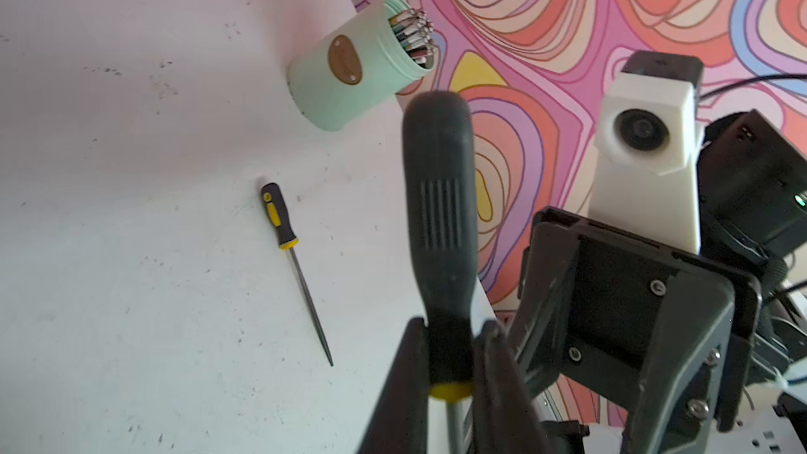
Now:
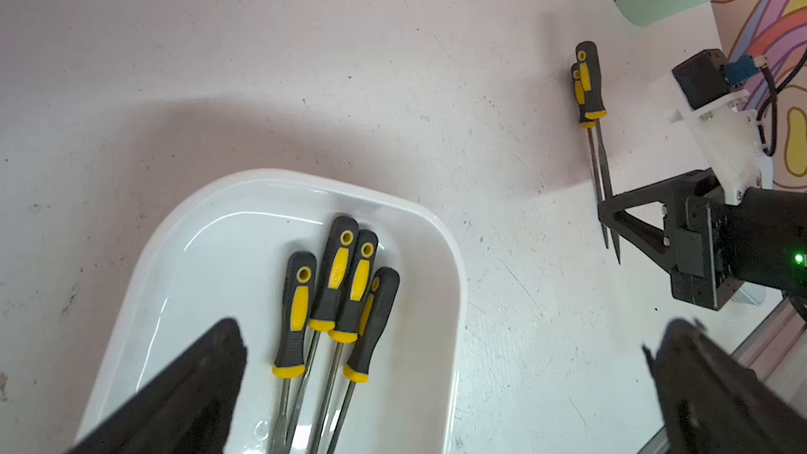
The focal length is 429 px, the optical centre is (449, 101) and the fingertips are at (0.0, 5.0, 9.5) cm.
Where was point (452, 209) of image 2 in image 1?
[107, 421]
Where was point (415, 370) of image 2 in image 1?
out of view
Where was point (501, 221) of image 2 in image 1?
[188, 400]
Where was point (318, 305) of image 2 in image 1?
out of view
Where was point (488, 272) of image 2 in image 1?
out of view
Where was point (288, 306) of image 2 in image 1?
out of view
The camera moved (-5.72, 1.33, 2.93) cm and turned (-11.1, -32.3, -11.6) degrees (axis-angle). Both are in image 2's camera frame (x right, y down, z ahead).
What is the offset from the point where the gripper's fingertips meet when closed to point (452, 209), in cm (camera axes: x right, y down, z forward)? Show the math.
Same point in image 1: (107, 421)
Lens distortion: small
With the camera's turn undone = (107, 421) rotated by (11.1, 32.3, 11.6) degrees = (384, 222)
Parallax in x = 384 − 452 = -68 px
Pixels from centre = 384 − 449 = -65 px
Depth = (focal length × move right − pixels from centre × move ahead) ÷ parallax = (429 × (-5.72) − (-65) × 2.93) ÷ (-68) = (-2453.88 − (-190.45)) ÷ (-68) = -2263.43 ÷ (-68) = 33.3 cm
Right of the camera ≈ 0.3 cm
Down from the camera ≈ 7.8 cm
From the fingertips = (right, down, depth) − fingertips = (0.3, 7.8, 33.3) − (0.0, 5.0, 9.5) = (0.3, 2.8, 23.8) cm
If I closed now, would that point be between the fingertips? no
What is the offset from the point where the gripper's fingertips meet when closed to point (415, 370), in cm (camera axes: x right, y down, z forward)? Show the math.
Same point in image 1: out of view, so can't triangulate
Depth by eye ≈ 27.0 cm
Right of the camera ≈ -2.1 cm
Down from the camera ≈ 15.9 cm
From the fingertips = (right, down, depth) − fingertips = (-2.1, 15.9, 27.0) − (0.0, 5.0, 9.5) = (-2.1, 10.9, 17.5) cm
If I closed now, would that point be between the fingertips? no
